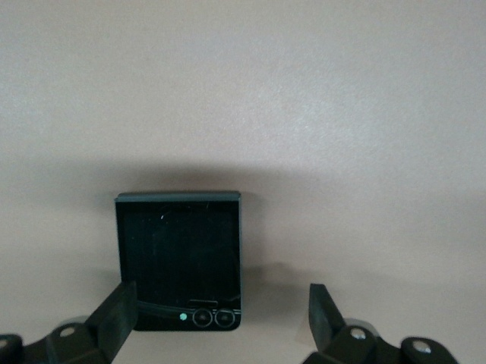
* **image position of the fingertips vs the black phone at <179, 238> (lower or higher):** Lower.
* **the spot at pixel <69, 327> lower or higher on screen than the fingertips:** Lower.
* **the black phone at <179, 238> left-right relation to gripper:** Left.
